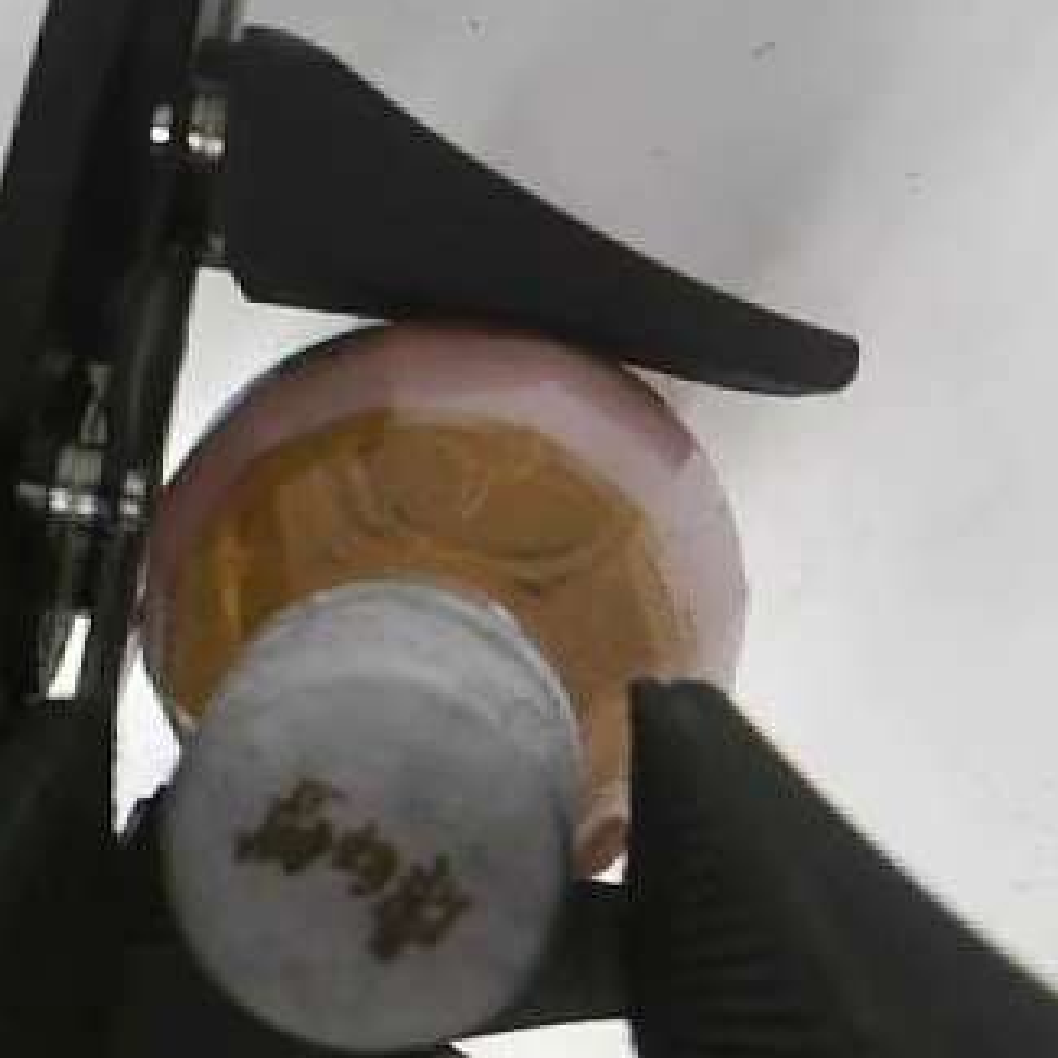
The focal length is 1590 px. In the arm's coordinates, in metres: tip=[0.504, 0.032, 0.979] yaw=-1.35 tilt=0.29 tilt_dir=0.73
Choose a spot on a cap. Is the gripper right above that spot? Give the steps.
Cap: pixel (369, 867)
Going straight down, the gripper lands at: (376, 812)
Offset right in the image ≈ 0.002 m
Offset up in the image ≈ 0.003 m
Image right, in the arm's axes = (cos(yaw), sin(yaw)) = (cos(-1.35), sin(-1.35)) = (0.219, -0.976)
Image up, in the arm's axes = (-sin(yaw), cos(yaw)) = (0.976, 0.219)
Move = offset right × image right + offset up × image up = 0.002 × (0.219, -0.976) + 0.003 × (0.976, 0.219) = (0.003, -0.001) m
Goal = tip + move = (0.504, 0.032) + (0.003, -0.001) = (0.507, 0.031) m
Length of the move = √(0.003² + (-0.001)²) = 0.003 m
Lined up (within 0.02 m)? 0.003 < 0.02, so yes
